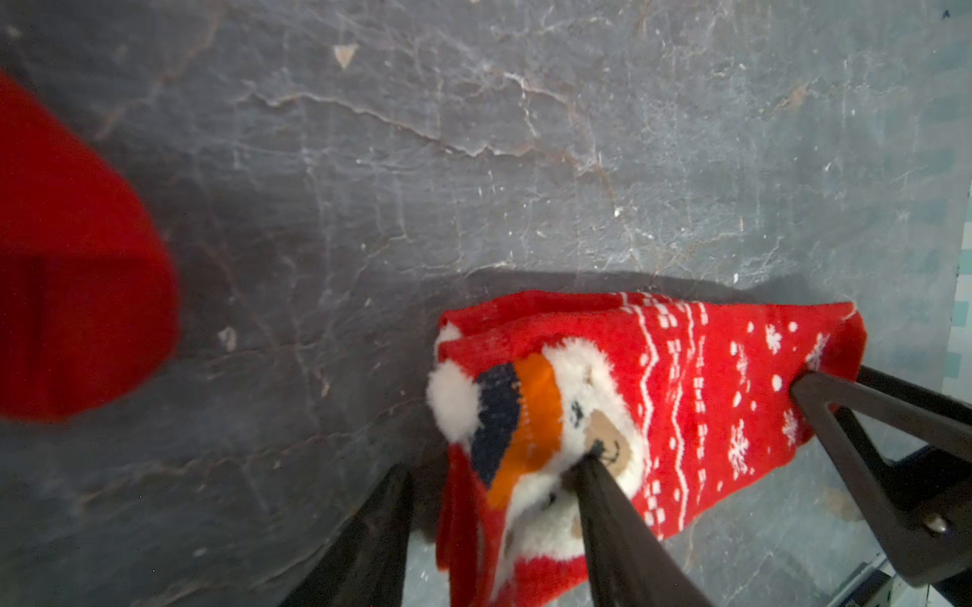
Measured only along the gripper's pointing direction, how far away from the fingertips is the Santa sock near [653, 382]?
Approximately 0.9 in
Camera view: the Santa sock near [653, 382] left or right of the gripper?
Right
